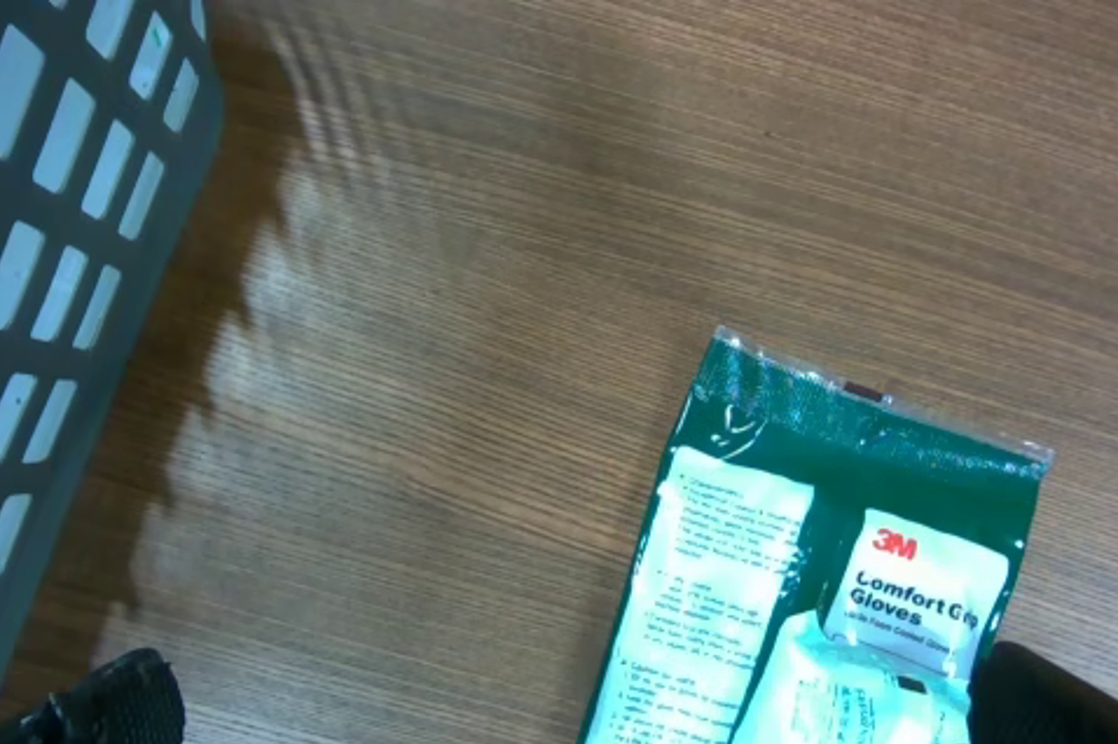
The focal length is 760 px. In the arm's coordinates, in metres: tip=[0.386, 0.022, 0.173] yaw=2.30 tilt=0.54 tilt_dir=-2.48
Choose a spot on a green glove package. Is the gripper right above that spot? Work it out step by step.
Green glove package: at (826, 562)
Where the gripper would land: (555, 557)
Error right in the image ≈ 0.097 m
Error up in the image ≈ -0.001 m
Image right, in the arm's axes = (cos(yaw), sin(yaw)) = (cos(2.30), sin(2.30)) = (-0.666, 0.746)
Image up, in the arm's axes = (-sin(yaw), cos(yaw)) = (-0.746, -0.666)
Move = error right · image right + error up · image up = 0.097 · (-0.666, 0.746) + (-0.001) · (-0.746, -0.666) = (-0.064, 0.073) m
Goal = tip + move = (0.386, 0.022) + (-0.064, 0.073) = (0.322, 0.095) m
Distance to move = √((-0.064)² + 0.073²) = 0.097 m
Lined up (within 0.02 m)? 0.097 ≥ 0.02, so no
